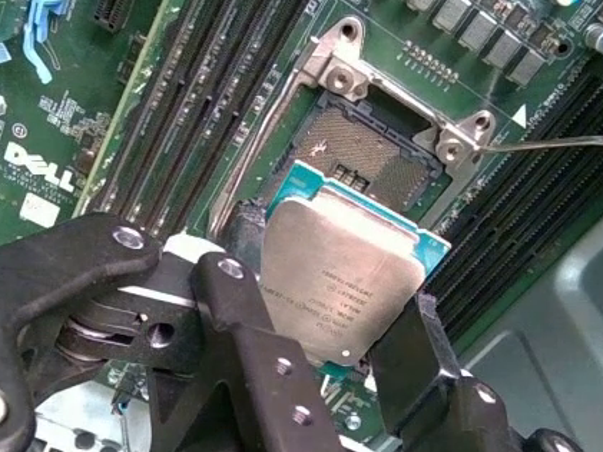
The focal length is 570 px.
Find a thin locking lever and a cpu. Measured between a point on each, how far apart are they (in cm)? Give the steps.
Thin locking lever: at (590, 139), depth ≈ 18.5 cm
Cpu: at (335, 288), depth ≈ 14.5 cm
Gap across the image ≈ 10.1 cm
Depth gap = 18.5 − 14.5 = 4.0 cm
Total distance = √(gap across the image² + depth gap²) = √(10.1² + 4.0²) = 10.9 cm
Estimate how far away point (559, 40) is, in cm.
18.0
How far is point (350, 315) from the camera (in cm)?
15.1
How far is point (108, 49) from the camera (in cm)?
18.5
